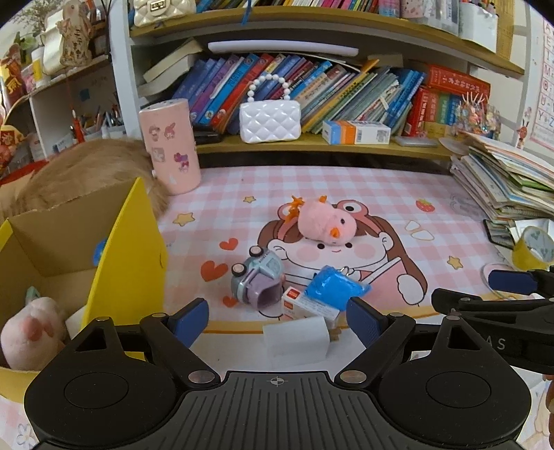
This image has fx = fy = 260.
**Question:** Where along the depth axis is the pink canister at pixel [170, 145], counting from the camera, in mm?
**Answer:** I'd estimate 383 millimeters.

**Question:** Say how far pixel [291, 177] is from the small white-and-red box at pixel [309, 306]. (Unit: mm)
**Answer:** Roughly 307 millimeters in a straight line.

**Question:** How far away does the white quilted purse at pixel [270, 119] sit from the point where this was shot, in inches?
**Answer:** Approximately 19.1 inches.

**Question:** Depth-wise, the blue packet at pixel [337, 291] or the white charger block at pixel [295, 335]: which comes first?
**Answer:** That would be the white charger block.

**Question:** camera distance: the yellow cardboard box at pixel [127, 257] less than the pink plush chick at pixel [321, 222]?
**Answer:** yep

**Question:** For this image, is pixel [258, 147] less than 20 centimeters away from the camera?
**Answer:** nope

